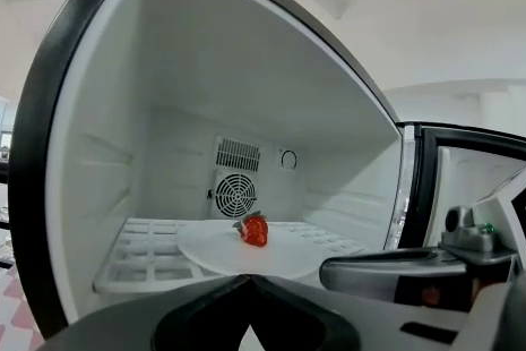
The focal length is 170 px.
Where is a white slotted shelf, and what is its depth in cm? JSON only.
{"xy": [141, 251], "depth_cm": 13.5}
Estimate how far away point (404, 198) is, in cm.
21.4
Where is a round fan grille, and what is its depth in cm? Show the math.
Position in the image: (231, 191)
Endpoints: (215, 195), (255, 195)
Span in the image = 255 - 215 = 40 px
Real span: about 7.6 cm
Depth = focal length * real span / span in the image = 170 * 7.6 / 40 = 32.3 cm
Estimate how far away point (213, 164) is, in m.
0.28
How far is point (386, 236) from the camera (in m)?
0.23
